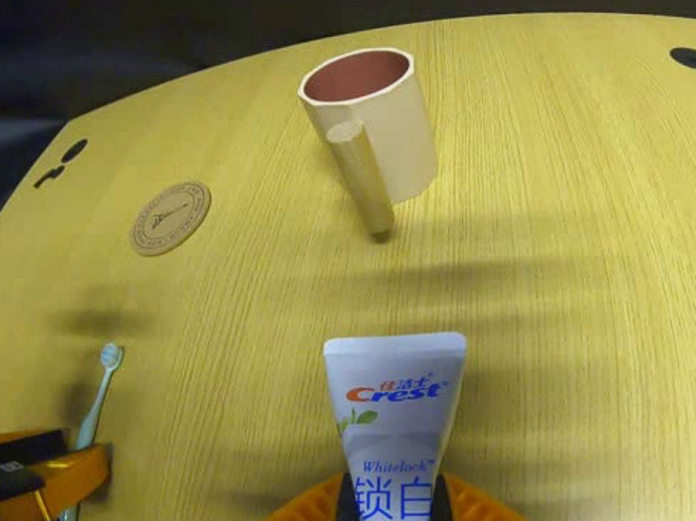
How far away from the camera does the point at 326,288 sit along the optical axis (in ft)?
0.999

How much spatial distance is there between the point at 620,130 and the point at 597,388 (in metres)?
0.239

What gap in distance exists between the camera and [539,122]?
33.9cm

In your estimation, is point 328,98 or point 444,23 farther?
point 444,23

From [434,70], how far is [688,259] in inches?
12.80

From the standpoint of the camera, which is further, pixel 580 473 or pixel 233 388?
pixel 233 388

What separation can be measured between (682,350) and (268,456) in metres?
0.249

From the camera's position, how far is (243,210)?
0.383 meters

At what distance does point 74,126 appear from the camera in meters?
0.697

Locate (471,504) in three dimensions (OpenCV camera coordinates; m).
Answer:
(0.034, 0.080, 0.111)

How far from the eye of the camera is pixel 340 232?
1.086 feet

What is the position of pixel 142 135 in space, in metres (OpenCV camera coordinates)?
(-0.281, -0.194, 0.556)

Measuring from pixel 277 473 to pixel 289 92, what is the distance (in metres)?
0.438

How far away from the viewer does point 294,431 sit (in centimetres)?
24.9

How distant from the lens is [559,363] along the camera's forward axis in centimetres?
22.2

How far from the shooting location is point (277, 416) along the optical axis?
0.258 metres

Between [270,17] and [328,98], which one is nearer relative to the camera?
[328,98]

